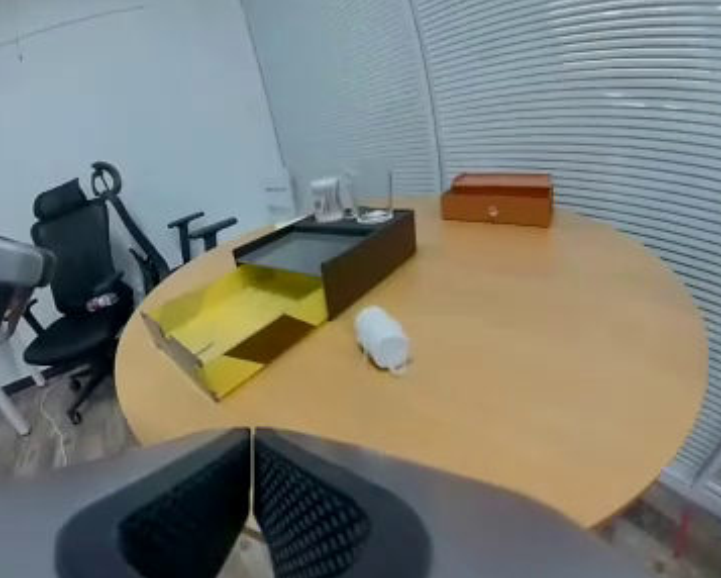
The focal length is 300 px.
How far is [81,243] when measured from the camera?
112.5cm

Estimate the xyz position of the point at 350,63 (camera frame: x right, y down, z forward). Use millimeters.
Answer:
(12, -928, 1121)

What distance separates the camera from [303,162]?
5.451 ft

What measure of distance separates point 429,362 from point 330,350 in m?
0.11

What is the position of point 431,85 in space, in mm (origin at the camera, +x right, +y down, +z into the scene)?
(272, -667, 950)

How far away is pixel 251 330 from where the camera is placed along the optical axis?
38.2 centimetres

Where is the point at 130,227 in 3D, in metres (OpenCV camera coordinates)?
(-0.989, -0.279, 1.063)

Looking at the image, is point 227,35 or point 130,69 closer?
point 130,69

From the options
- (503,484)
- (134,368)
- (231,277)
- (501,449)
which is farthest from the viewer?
(231,277)

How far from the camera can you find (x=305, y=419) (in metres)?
0.26

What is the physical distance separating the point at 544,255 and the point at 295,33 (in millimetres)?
1518

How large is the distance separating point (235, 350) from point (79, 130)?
189.3 centimetres

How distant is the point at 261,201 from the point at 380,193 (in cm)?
160.9

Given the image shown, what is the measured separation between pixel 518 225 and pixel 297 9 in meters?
1.42

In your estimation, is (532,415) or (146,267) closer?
(532,415)

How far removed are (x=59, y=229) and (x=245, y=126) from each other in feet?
4.21

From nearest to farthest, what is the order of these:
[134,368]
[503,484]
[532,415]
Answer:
1. [503,484]
2. [532,415]
3. [134,368]

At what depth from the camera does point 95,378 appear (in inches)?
45.07

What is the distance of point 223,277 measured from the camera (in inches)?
18.14

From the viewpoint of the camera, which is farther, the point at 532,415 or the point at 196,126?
the point at 196,126

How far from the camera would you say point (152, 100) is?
1.32 meters

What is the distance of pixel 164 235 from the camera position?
1.56 meters

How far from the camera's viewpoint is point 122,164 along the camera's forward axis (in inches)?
51.60
